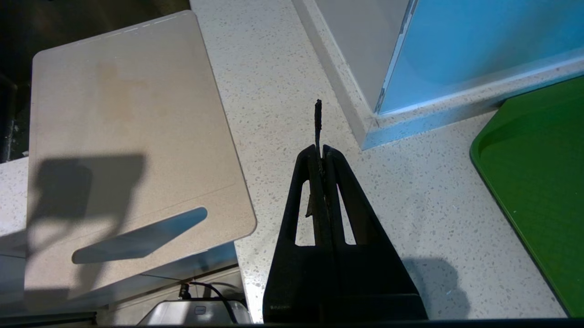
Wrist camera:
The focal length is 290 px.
For the surface at x=252, y=293 versus the cutting board located at x=128, y=150, the deeper object is the cutting board located at x=128, y=150.
The distance from the camera to the surface at x=270, y=177 is 36 centimetres.
Of the surface at x=80, y=93 and the surface at x=50, y=268, the one in front from the camera's view is the surface at x=50, y=268.
A string stretched from the surface at x=50, y=268 to the cutting board located at x=128, y=150 would measure 16 centimetres.
The actual distance between the surface at x=252, y=293 and the surface at x=80, y=93 is close to 38 centimetres.
Going straight from the surface at x=106, y=46 to the surface at x=270, y=177 covers 35 centimetres.
The distance from the surface at x=484, y=82 to the surface at x=379, y=98 is 14 centimetres.
